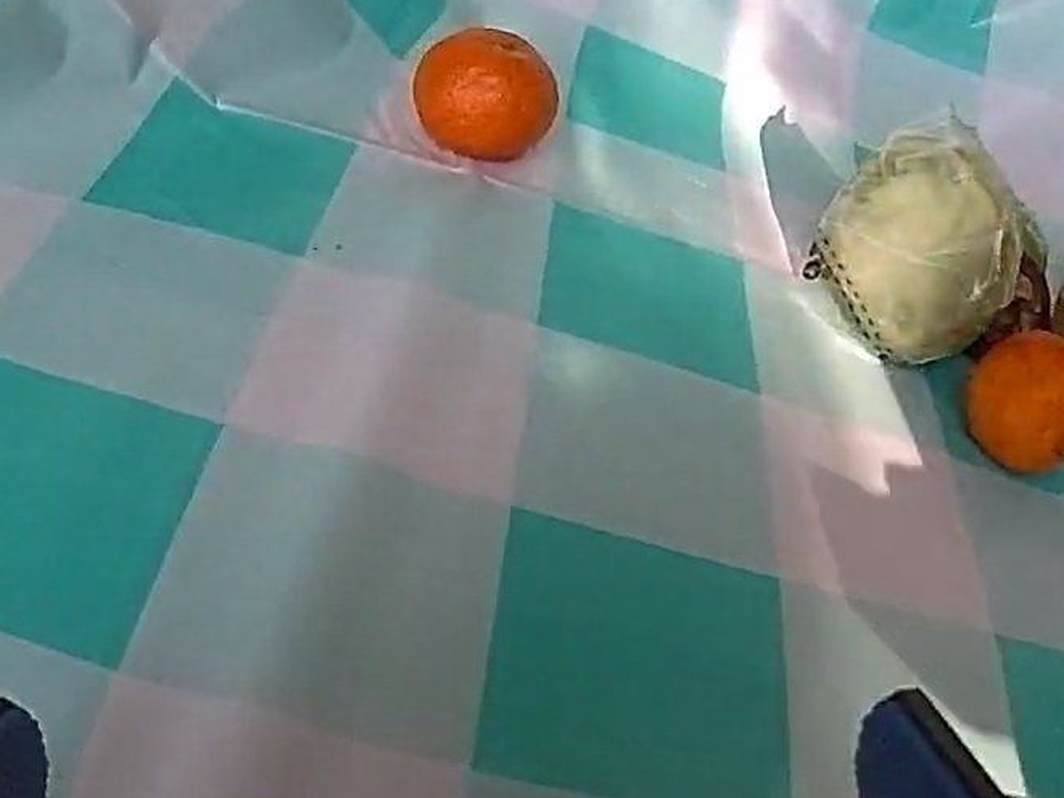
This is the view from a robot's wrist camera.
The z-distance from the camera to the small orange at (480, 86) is 26 centimeters.
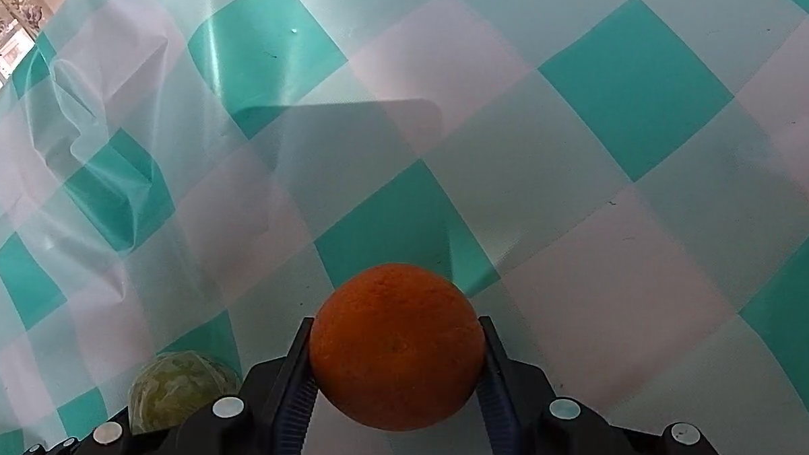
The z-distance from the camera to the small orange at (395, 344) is 9 centimeters.
